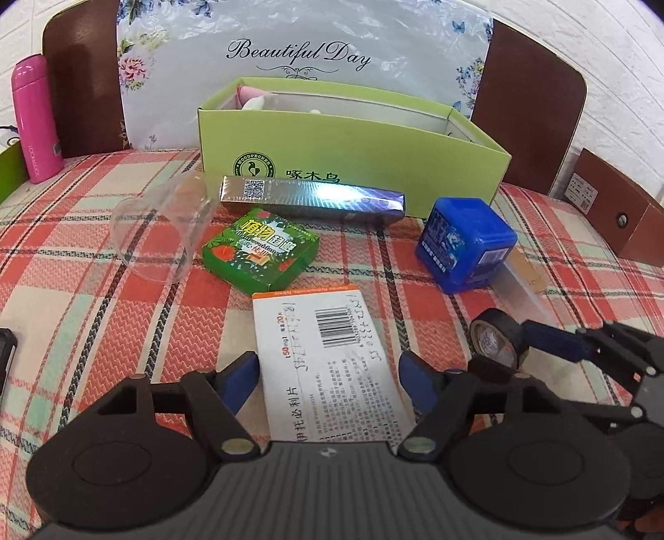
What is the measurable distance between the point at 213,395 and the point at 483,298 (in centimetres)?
21.4

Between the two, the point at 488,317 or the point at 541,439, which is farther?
the point at 488,317

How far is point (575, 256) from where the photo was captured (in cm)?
29.5

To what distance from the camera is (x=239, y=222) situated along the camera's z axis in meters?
0.215

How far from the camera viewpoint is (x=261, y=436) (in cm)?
13.2

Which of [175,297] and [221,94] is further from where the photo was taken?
[221,94]

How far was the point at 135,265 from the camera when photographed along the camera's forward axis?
0.648 ft

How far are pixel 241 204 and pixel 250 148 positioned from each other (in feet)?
0.157

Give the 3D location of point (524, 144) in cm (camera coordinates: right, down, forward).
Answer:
(30.1, -20.8, 36.6)

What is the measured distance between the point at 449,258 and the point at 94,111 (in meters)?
0.480

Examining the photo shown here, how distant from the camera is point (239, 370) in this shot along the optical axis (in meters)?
0.118

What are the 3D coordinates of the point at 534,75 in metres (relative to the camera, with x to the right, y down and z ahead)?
(0.293, -0.290, 0.286)

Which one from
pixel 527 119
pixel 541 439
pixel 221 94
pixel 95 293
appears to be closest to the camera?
pixel 541 439

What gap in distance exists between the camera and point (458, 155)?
9.01 inches

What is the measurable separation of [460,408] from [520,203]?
0.384 meters

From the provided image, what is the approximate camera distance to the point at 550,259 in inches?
11.11

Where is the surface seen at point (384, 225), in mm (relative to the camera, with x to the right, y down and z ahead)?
(50, -49, 262)

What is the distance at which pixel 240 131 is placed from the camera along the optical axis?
8.40 inches

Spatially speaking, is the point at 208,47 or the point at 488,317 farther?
the point at 208,47

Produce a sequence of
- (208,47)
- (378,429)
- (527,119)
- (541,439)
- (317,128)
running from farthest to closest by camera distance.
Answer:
(527,119), (208,47), (317,128), (378,429), (541,439)

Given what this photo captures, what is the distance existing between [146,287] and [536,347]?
0.844 ft

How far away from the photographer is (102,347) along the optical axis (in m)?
0.150

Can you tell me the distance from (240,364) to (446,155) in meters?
0.223
